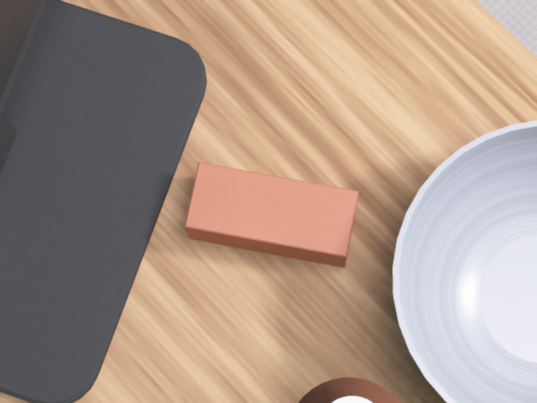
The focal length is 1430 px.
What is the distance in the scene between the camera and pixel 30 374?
770 millimetres

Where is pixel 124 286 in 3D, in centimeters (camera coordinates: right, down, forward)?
(-7.8, 4.6, 78.0)

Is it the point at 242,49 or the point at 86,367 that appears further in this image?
the point at 242,49

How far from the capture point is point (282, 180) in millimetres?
772

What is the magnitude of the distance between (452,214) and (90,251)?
0.651 ft

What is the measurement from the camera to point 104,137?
2.630ft

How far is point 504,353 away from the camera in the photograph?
772 mm

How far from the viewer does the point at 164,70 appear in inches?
31.91

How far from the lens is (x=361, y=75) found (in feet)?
2.68

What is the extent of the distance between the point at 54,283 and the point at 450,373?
8.63 inches

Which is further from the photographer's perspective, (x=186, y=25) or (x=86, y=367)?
(x=186, y=25)

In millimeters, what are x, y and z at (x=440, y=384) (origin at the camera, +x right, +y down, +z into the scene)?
(87, 92, 726)

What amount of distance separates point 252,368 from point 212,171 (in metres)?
0.11

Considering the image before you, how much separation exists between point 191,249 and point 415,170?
0.436ft

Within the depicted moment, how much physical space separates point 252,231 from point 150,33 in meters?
0.14

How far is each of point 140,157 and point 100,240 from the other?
0.170ft

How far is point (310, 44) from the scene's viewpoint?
0.82m

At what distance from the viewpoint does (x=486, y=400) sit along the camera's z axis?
74.8 centimetres

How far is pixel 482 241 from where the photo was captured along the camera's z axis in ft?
2.58

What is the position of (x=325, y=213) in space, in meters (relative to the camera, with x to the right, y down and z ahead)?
(0.030, 0.007, 0.767)
